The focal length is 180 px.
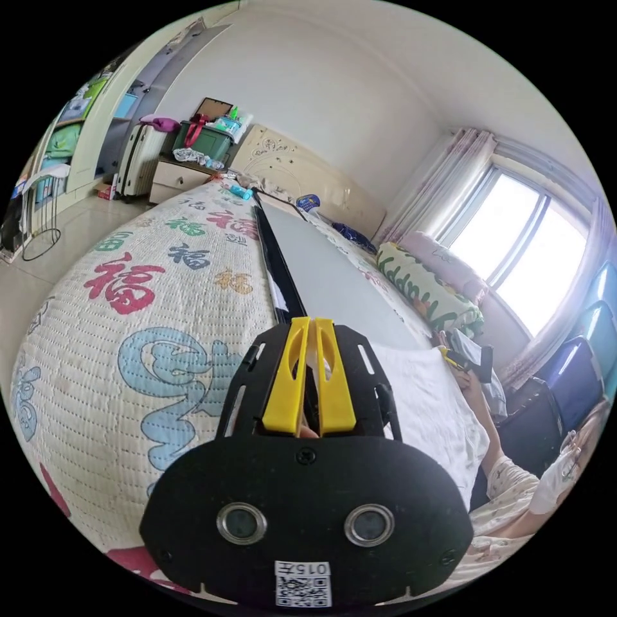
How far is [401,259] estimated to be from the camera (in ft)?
6.703

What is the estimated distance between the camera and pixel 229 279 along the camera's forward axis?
458 mm

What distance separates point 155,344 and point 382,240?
3943 mm

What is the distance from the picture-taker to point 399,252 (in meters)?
2.127

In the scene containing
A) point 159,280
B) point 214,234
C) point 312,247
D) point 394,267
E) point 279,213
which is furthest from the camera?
point 394,267

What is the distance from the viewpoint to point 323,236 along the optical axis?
5.693ft

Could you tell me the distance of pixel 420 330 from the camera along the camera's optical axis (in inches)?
47.25

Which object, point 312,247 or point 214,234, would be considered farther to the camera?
point 312,247

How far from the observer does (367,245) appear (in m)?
3.226

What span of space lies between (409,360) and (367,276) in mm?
898

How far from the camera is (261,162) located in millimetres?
2222

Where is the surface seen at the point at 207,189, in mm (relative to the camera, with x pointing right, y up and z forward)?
(-809, 980, 1072)

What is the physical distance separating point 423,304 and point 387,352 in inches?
57.39

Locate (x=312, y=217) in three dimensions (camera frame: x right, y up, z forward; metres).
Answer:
(0.010, 1.457, 2.469)

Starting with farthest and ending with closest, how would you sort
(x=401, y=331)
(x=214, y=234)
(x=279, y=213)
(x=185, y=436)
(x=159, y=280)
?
1. (x=279, y=213)
2. (x=401, y=331)
3. (x=214, y=234)
4. (x=159, y=280)
5. (x=185, y=436)

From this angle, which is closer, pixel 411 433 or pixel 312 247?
pixel 411 433

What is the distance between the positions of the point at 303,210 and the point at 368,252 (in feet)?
4.450

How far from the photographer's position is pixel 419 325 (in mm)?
1310

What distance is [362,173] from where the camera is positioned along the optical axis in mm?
2800

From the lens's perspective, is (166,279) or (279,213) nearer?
(166,279)

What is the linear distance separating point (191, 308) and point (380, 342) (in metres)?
0.587

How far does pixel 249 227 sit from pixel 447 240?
11.636 ft

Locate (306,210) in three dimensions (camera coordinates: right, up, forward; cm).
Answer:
(-7.7, 181.7, 283.1)
